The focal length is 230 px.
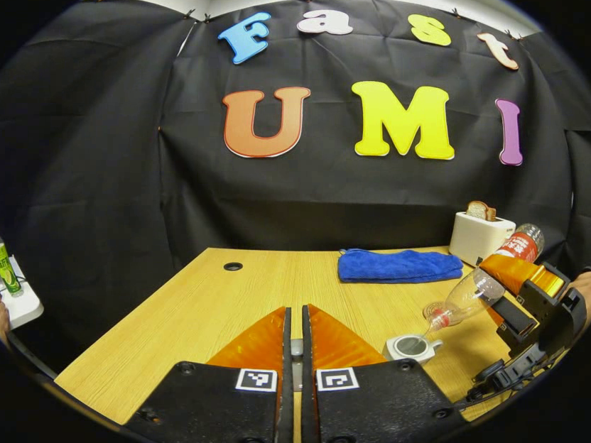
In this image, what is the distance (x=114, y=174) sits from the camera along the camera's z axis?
0.53 metres

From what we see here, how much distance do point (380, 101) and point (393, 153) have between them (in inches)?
8.03

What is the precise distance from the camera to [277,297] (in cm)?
45.2

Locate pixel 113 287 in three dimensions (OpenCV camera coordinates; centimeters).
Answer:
(-58.6, 24.6, 52.8)

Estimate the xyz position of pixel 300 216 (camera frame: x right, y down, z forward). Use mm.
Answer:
(17, -16, 711)

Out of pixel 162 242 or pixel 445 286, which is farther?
pixel 162 242

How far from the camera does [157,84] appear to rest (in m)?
0.59

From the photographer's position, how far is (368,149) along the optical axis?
0.65 metres

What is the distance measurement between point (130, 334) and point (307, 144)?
2.342 ft

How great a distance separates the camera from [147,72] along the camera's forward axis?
20.53 inches

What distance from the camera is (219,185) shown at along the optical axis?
70.7 centimetres

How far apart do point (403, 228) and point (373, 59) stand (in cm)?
69.2

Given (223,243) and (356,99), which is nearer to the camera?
(356,99)

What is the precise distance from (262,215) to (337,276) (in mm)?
328

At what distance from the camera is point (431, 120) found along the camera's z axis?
1.909 feet

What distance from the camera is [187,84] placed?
654mm

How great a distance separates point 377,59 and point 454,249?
0.79 metres

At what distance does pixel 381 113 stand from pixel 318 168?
0.977 feet

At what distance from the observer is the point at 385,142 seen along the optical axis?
63.4 centimetres

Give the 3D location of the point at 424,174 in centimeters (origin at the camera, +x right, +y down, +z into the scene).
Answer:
(41.2, -16.6, 62.9)
